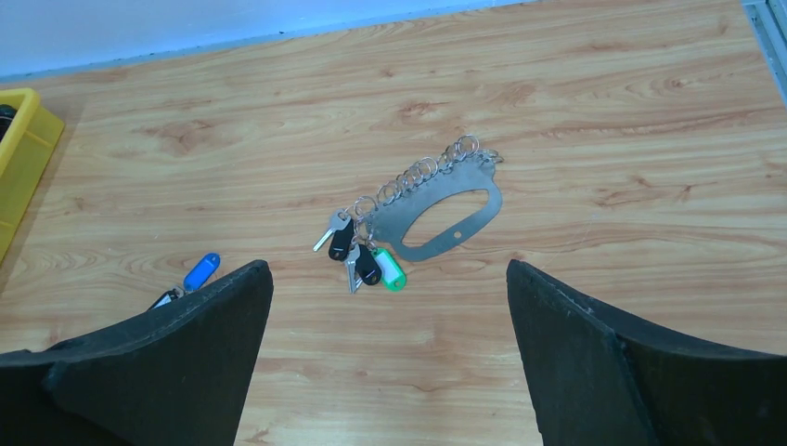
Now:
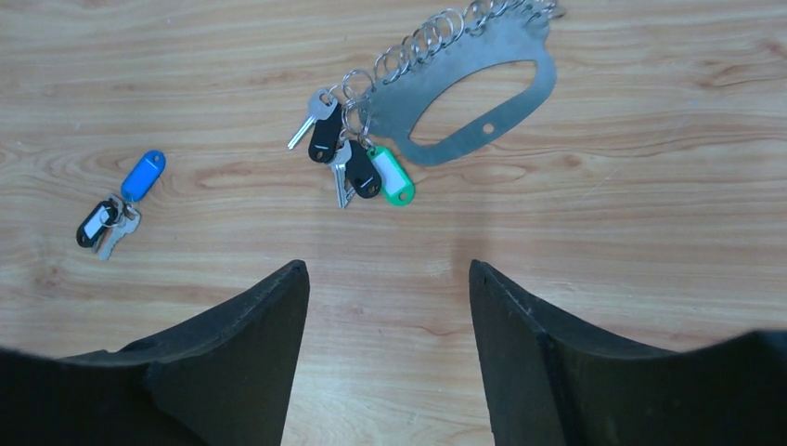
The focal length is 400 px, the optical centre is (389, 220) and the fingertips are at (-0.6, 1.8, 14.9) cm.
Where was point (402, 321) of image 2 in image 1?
[397, 380]
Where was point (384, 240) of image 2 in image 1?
[383, 316]
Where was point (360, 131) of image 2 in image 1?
[366, 237]
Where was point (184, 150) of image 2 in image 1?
[235, 252]
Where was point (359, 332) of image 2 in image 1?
[363, 391]
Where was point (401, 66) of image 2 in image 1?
[395, 193]
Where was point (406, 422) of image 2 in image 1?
out of view
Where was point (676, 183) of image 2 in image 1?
[591, 270]
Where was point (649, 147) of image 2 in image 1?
[569, 245]
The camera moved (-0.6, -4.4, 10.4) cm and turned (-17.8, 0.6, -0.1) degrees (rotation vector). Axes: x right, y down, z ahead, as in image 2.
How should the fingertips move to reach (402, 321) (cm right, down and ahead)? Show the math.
Match in image 1: (397, 380)
Lens distortion: small
With the camera's turn undone = (397, 380) rotated by (17.8, -0.6, 0.1) degrees = (392, 248)
Parallax in y = 248 - 321 = -73 px
Pixels from centre = 248 - 220 = 28 px
Depth = (focal length × move down - pixels from centre × move ahead) / parallax = (400 × (-4.4) - 28 × 10.4) / (-73) = (-1760 - 291.2) / (-73) = -2051.2 / (-73) = 28.1 cm
Right of the camera = (x - centre x) × depth / focal length = (402 - 389) × 28.1 / 400 = 0.9 cm
Down from the camera = (y - centre y) × depth / focal length = (321 - 220) × 28.1 / 400 = 7.1 cm
From the fingertips = (right, down, depth) - fingertips = (0.9, 7.1, 28.1) - (-0.6, 1.8, 14.9) = (1.5, 5.3, 13.2) cm
If I closed now, would that point be between the fingertips? no
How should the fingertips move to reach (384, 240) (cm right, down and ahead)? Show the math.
Match in image 1: (383, 316)
Lens distortion: small
With the camera's turn undone = (383, 316) rotated by (17.8, -0.6, 0.1) degrees = (379, 190)
Parallax in y = 190 - 240 = -50 px
Pixels from centre = 190 - 220 = -30 px
Depth = (focal length × move down - pixels from centre × move ahead) / parallax = (400 × (-4.4) - (-30) × 10.4) / (-50) = (-1760 - (-312)) / (-50) = -1448 / (-50) = 29.0 cm
Right of the camera = (x - centre x) × depth / focal length = (384 - 389) × 29.0 / 400 = -0.4 cm
Down from the camera = (y - centre y) × depth / focal length = (240 - 220) × 29.0 / 400 = 1.4 cm
From the fingertips = (right, down, depth) - fingertips = (-0.4, 1.4, 29.0) - (-0.6, 1.8, 14.9) = (0.2, -0.4, 14.1) cm
If I closed now, would that point be between the fingertips? no
